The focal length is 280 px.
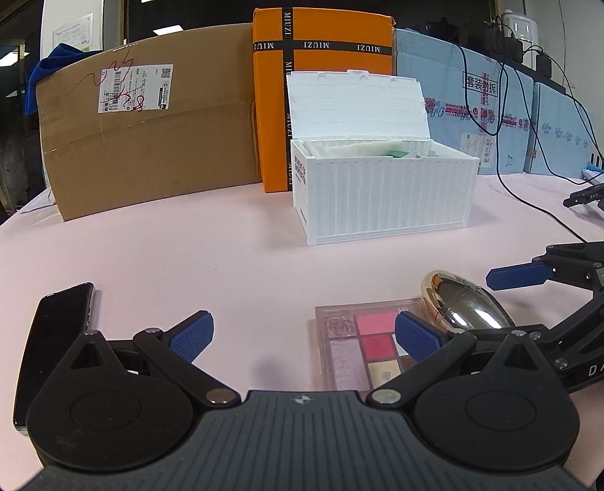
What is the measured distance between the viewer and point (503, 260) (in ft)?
0.867

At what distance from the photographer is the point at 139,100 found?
351 mm

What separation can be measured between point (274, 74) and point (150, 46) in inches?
8.55

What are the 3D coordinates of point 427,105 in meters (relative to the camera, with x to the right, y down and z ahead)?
(0.226, -0.257, 0.433)

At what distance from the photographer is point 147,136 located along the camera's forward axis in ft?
1.268

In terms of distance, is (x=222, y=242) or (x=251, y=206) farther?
(x=251, y=206)

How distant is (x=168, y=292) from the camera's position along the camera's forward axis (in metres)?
0.242

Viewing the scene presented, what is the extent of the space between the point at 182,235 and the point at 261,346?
0.209 metres

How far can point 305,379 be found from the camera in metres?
0.165

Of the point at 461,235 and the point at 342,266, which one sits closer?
the point at 342,266

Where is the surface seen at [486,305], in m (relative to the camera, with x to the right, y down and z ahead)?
(0.135, 0.043, 0.173)

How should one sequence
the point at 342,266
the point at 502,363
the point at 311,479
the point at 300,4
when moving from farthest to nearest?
1. the point at 300,4
2. the point at 342,266
3. the point at 502,363
4. the point at 311,479

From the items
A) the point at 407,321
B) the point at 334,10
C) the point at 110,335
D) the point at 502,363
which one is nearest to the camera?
the point at 502,363

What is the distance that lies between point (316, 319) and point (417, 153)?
0.305 metres

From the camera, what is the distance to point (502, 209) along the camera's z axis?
38.6cm

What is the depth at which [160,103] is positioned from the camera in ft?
1.199

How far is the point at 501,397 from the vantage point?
4.8 cm

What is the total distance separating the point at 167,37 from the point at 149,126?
153 millimetres

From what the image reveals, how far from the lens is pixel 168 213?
0.402 m

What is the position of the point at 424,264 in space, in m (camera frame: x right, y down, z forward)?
(0.123, 0.018, 0.267)

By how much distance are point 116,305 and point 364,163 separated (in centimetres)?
28.0

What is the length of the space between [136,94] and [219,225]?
0.874 ft

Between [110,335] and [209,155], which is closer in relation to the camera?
[110,335]
